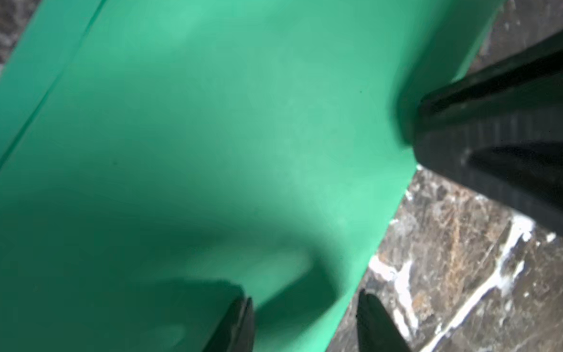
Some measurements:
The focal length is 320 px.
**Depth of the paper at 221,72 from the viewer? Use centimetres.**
7.8 centimetres

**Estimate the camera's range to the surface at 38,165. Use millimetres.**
74 millimetres

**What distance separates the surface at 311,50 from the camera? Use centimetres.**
8.3 centimetres

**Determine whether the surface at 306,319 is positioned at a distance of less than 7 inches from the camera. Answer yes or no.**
Yes

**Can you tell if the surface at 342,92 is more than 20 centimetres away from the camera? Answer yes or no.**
No

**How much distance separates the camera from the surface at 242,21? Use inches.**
3.0 inches

